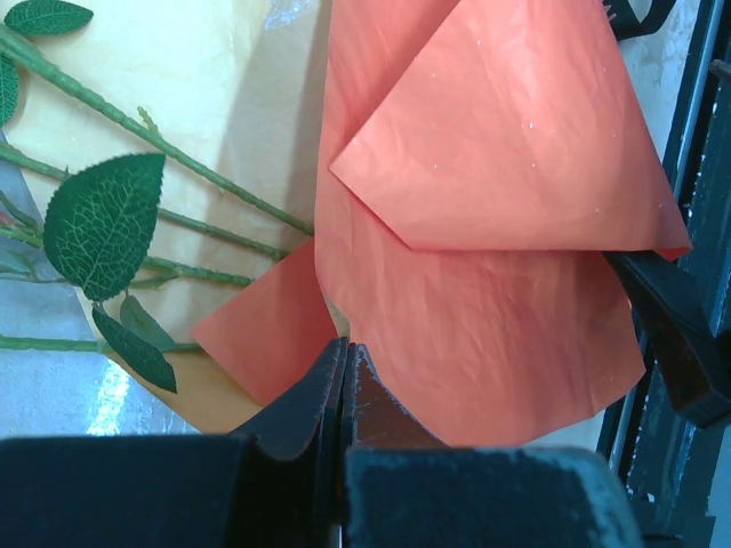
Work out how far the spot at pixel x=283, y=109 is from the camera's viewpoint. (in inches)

9.2 in

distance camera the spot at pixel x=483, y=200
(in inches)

8.5 in

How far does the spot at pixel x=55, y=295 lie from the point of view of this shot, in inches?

8.0 in

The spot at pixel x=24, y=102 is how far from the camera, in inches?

7.4 in

